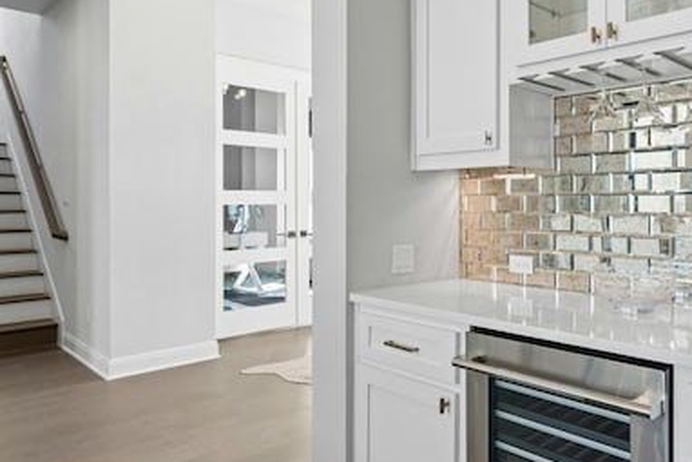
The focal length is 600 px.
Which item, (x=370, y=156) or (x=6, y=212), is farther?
(x=6, y=212)

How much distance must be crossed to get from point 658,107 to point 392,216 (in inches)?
40.5

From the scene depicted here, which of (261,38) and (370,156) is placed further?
(261,38)

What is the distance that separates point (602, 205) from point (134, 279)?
3.42 m

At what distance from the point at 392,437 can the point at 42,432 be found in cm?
232

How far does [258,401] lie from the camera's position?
12.6 feet

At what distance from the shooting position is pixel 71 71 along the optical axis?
5.08 metres

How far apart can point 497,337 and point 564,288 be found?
647 millimetres

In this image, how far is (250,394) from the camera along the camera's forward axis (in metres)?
3.99

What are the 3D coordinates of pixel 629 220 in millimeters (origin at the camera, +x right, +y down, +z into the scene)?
(998, -38, 2006)

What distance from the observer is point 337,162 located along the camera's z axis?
2.22 meters

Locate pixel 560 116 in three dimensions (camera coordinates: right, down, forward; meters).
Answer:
(0.82, -0.44, 2.20)

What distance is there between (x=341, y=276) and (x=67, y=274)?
3808mm

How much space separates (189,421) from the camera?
3.56 m

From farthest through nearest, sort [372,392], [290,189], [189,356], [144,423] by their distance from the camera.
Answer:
[290,189], [189,356], [144,423], [372,392]

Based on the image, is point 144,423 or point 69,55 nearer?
point 144,423

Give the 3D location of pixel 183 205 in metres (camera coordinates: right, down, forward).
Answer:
(-1.20, -0.20, 4.72)

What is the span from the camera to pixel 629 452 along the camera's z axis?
1.42 metres

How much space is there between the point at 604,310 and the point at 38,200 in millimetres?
5797

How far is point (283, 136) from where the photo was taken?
5.81m

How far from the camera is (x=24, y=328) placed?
5.36 meters

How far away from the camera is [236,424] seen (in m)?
3.47

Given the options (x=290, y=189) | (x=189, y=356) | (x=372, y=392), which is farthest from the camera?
(x=290, y=189)
